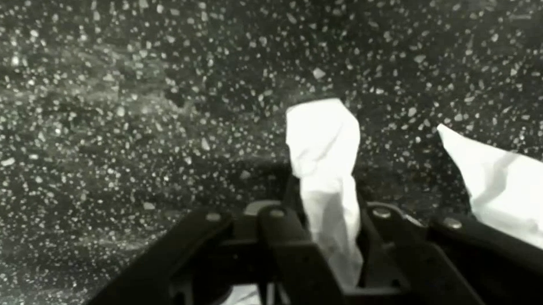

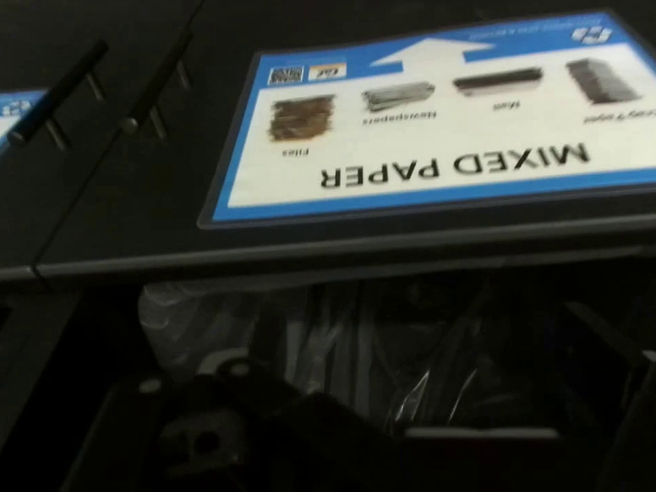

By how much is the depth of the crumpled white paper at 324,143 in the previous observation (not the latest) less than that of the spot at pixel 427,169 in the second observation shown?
0.130 m.

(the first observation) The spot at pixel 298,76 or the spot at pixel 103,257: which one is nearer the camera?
The spot at pixel 298,76.

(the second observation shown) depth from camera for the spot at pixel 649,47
Roughly 0.352 m.

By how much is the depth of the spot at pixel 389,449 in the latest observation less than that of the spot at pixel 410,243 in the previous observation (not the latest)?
0.029 m.

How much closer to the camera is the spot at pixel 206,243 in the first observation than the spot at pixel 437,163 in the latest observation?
0.176 m.

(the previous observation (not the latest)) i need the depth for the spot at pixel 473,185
Roughly 0.154 m.

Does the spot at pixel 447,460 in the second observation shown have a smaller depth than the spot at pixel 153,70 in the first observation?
Yes.

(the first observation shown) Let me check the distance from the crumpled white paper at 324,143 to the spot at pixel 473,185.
Roughly 0.053 m.

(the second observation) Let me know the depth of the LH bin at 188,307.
Roughly 0.345 m.

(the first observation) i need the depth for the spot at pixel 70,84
Roughly 0.157 m.

